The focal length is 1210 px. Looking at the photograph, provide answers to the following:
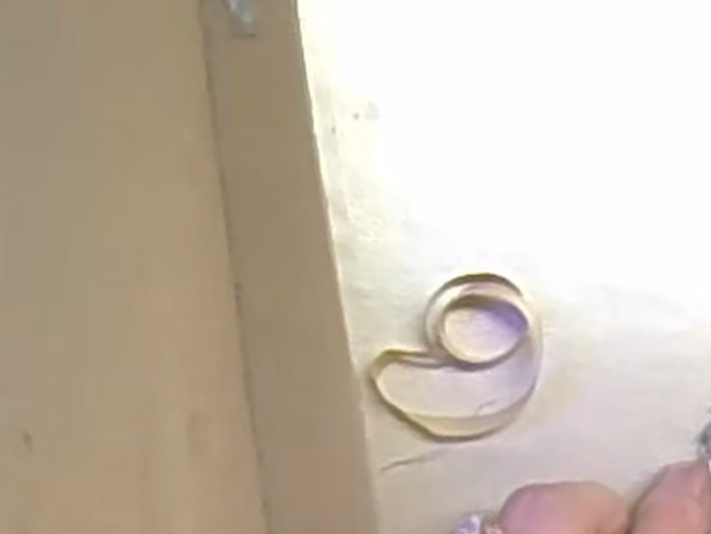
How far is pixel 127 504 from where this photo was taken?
22.0cm

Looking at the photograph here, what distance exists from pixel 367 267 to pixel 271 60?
0.054 metres

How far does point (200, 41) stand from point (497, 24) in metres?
0.073

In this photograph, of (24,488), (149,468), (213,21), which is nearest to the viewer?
(24,488)

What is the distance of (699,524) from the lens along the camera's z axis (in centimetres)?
26.3

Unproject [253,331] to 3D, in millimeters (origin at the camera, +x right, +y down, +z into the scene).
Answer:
(-24, 15, 281)

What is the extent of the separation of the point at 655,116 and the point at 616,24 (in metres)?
0.025

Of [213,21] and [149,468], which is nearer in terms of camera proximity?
[149,468]

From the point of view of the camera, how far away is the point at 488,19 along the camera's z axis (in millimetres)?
296

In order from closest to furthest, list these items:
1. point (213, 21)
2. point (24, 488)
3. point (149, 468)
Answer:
point (24, 488), point (149, 468), point (213, 21)

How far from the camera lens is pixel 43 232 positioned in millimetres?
213

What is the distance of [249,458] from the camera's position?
10.79 inches

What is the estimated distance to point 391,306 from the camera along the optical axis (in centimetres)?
28.9

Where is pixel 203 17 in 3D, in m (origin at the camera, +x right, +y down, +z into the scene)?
(-0.035, -0.058, 0.281)

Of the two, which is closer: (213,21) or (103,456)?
(103,456)

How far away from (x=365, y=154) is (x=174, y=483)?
0.318 ft

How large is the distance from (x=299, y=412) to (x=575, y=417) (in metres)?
0.065

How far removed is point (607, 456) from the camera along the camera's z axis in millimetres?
288

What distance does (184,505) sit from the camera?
23.6 centimetres

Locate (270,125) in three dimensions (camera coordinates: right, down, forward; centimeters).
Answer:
(-2.0, -3.3, 28.4)

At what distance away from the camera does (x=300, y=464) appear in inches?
11.12

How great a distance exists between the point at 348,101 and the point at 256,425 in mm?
80
